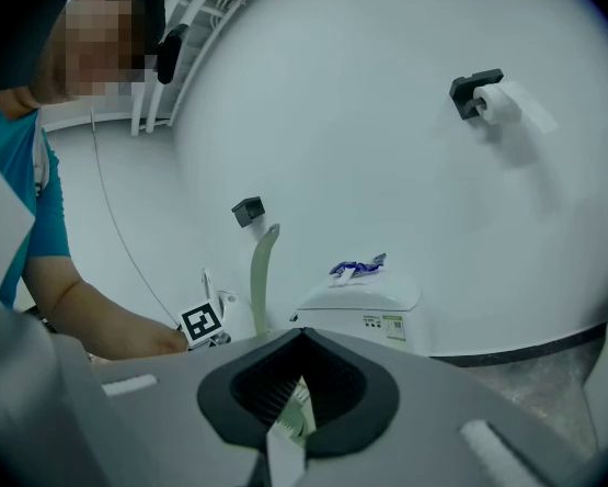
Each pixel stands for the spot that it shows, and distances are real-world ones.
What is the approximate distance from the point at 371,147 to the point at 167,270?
1882 millimetres

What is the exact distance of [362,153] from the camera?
0.548m

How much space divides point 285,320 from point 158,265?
1326mm

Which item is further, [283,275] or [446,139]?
[283,275]

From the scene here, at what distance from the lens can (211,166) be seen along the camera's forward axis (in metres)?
1.132

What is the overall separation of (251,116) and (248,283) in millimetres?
1164

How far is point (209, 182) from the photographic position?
1207 millimetres

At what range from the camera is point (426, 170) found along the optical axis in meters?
0.440

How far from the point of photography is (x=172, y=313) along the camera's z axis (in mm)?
1290

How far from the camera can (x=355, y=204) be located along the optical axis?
622 millimetres

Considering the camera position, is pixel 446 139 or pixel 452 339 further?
pixel 452 339

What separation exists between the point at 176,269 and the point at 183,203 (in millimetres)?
711

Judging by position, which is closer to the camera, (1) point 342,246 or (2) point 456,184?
(2) point 456,184

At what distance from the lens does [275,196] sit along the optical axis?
2.787ft

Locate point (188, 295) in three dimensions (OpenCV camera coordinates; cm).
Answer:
(-116.1, 51.7, 143.8)

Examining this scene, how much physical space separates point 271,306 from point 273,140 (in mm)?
1080

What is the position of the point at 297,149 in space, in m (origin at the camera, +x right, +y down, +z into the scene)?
(-0.031, -0.424, 0.694)

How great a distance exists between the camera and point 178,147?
145.3 cm

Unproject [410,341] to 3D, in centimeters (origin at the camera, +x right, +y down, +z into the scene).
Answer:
(24.4, 22.6, 30.6)

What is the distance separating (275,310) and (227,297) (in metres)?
0.362

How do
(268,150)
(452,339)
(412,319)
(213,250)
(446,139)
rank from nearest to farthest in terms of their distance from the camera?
1. (412,319)
2. (446,139)
3. (452,339)
4. (268,150)
5. (213,250)

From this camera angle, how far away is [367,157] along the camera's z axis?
0.542 m

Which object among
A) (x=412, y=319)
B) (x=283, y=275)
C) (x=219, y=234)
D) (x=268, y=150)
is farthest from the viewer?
(x=219, y=234)
